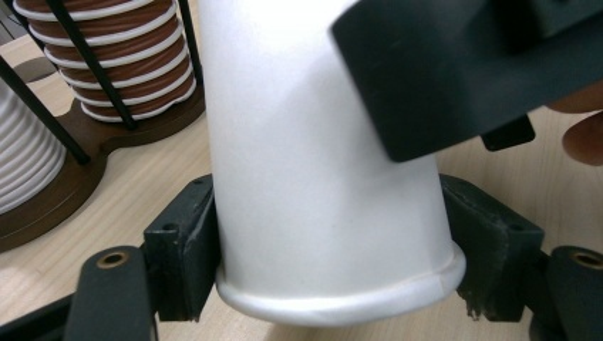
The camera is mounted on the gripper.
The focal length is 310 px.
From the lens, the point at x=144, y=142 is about 22.0 centimeters away.
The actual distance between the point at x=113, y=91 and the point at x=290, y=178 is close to 17.9 centimeters.
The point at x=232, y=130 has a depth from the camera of 7.0 centimeters.
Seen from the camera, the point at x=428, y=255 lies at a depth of 6.7 centimeters.
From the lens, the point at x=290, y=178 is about 6.4 centimeters away.
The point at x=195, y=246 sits 7.0 centimeters from the camera.
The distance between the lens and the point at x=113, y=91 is 19.1 centimeters.
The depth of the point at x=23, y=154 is 16.9 centimeters.
